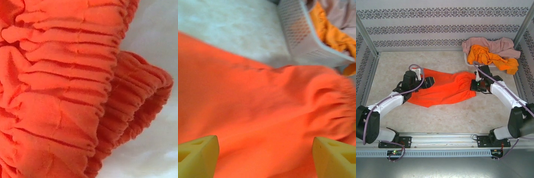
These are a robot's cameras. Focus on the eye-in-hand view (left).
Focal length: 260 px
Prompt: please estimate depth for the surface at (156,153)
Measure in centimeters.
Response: 18.2

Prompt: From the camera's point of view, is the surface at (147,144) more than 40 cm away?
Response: no

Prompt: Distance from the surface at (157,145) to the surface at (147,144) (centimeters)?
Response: 0.6

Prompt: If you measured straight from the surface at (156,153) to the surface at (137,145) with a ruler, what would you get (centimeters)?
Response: 1.4

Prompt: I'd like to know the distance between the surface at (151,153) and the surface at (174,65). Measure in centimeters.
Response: 6.1

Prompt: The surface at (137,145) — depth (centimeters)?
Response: 18.4

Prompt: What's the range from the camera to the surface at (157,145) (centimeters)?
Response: 18.2

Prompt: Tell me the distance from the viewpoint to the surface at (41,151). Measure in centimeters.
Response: 6.7

